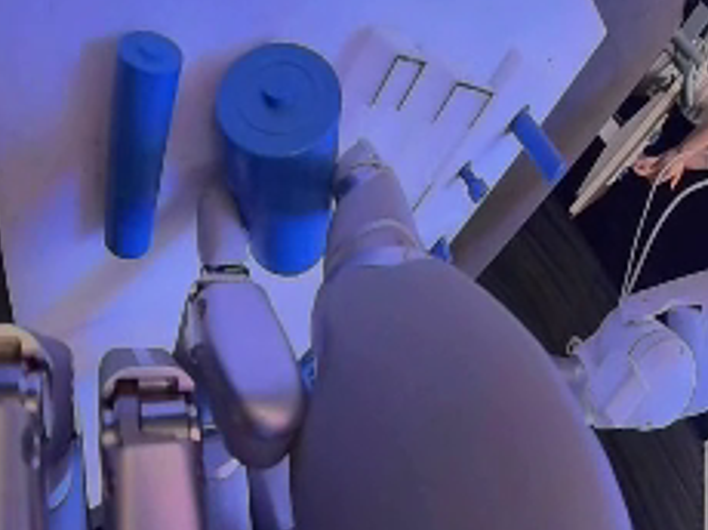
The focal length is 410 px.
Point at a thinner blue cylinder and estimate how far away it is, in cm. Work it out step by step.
Pixel: (143, 137)
Opposite edges: (127, 258), (152, 31)
Apparent size = sqrt((152 - 127)**2 + (258 - 31)**2) = 228 px
Physical size ~ 5.0 cm
Distance = focal length * physical size / apparent size = 410 * 5.0 / 228 = 9.0 cm
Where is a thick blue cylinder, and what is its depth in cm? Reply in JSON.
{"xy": [284, 137], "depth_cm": 9.7}
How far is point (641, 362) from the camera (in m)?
0.31
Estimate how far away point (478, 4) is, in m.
0.15
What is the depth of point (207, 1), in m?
0.09
